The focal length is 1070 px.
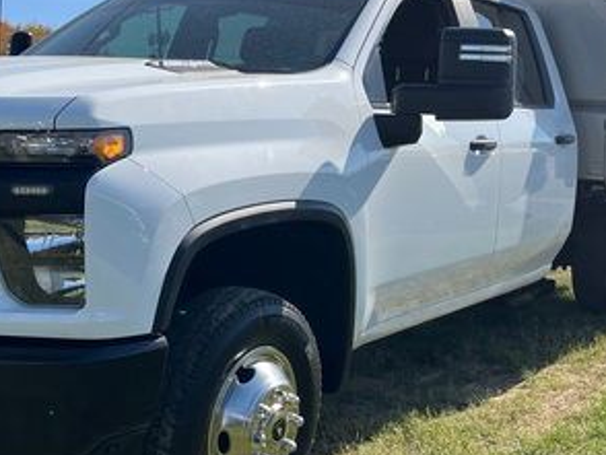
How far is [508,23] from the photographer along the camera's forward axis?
5.79 metres

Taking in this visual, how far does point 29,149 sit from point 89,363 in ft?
1.96

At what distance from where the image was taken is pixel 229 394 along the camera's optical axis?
3.37 m

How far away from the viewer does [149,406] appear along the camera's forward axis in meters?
2.99

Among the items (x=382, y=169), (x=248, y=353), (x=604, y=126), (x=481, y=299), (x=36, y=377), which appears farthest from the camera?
(x=604, y=126)

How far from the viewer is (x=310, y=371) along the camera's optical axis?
3678 mm

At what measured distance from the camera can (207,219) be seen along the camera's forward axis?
3.15m

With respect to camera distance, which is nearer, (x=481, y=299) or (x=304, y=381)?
(x=304, y=381)

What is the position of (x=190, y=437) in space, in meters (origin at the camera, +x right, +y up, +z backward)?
(-0.33, -0.62, -3.14)

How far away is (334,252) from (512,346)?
2.85 m

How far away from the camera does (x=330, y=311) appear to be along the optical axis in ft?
12.9

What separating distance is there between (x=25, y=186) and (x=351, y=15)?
6.19 ft

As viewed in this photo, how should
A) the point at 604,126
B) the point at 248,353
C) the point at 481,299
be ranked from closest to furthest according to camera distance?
1. the point at 248,353
2. the point at 481,299
3. the point at 604,126

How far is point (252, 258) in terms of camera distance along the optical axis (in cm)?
376

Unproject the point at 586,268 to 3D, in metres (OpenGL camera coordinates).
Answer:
(1.85, -0.27, -7.17)

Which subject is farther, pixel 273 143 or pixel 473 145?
pixel 473 145

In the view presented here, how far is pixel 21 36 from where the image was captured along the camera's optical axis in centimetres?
547

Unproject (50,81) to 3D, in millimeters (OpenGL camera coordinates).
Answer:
(-734, 425, -3059)

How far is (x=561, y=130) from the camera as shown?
19.3 ft

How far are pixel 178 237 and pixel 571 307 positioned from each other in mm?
5220

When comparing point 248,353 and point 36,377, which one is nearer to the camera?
point 36,377

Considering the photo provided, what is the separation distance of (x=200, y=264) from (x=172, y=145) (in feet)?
1.70

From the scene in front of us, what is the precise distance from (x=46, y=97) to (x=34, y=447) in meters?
0.95
